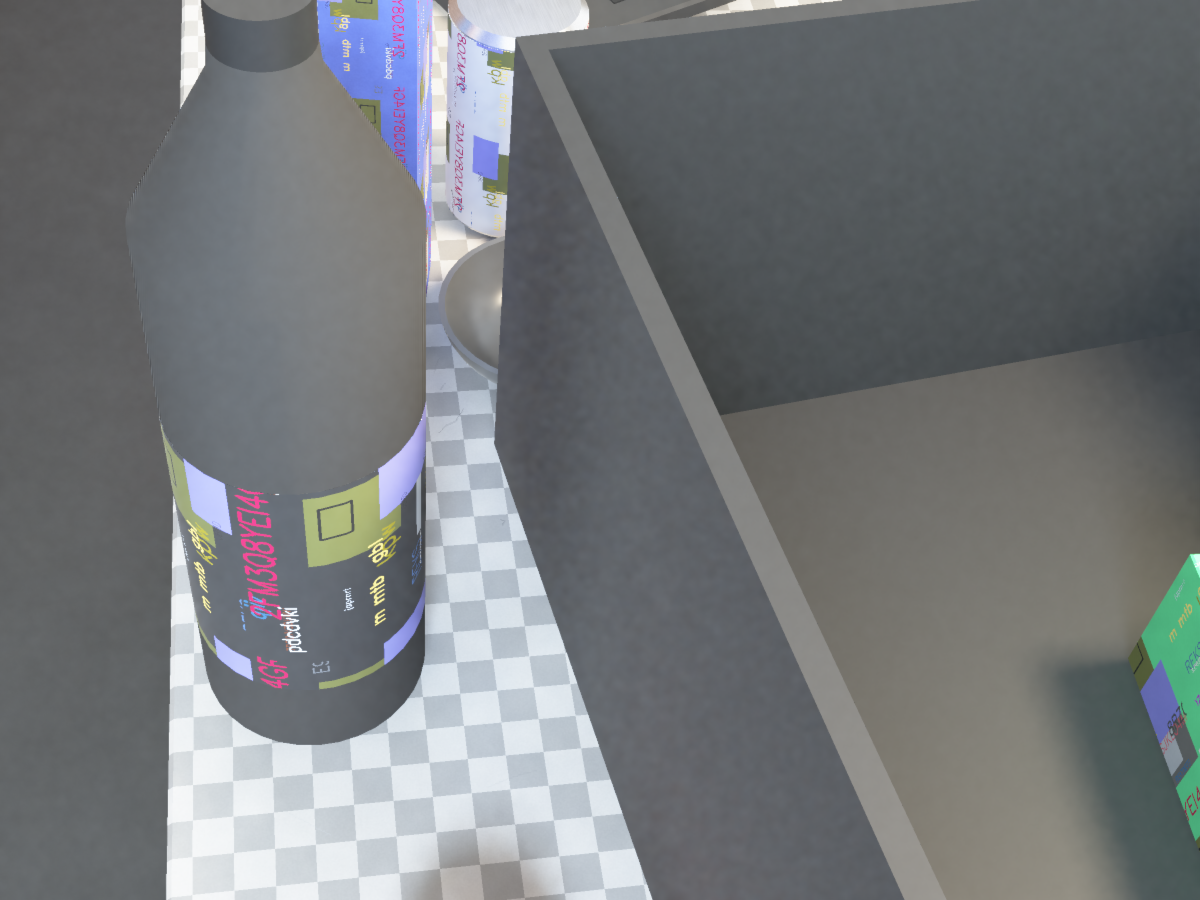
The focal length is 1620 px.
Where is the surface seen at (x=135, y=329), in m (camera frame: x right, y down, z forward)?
(-0.526, -0.137, 1.830)

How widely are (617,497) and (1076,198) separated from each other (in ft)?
0.964

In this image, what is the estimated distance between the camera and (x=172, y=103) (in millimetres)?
2096

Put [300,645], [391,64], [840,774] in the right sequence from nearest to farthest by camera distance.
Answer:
[840,774] → [300,645] → [391,64]

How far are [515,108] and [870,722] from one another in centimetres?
28.0

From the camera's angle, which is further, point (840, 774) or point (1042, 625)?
point (1042, 625)

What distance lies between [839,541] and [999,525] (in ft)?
0.247

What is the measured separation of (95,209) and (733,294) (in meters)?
1.443

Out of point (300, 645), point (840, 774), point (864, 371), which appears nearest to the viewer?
point (840, 774)

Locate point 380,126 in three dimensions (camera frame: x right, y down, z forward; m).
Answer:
(-0.090, -0.132, 0.659)

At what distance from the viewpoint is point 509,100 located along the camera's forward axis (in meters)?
0.755

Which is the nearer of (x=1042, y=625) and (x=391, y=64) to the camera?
(x=391, y=64)

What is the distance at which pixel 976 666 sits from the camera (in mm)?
674

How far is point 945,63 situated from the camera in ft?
2.062

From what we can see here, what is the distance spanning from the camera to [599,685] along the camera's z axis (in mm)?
619

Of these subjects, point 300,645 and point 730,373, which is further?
point 730,373

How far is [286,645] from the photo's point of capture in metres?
0.575

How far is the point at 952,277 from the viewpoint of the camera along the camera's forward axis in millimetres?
730

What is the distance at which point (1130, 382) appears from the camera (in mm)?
792

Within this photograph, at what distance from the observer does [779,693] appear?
1.391ft

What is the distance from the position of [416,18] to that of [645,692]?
27.1cm

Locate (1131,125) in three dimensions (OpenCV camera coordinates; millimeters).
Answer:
(227, -138, 689)

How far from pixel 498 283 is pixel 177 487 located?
279 millimetres
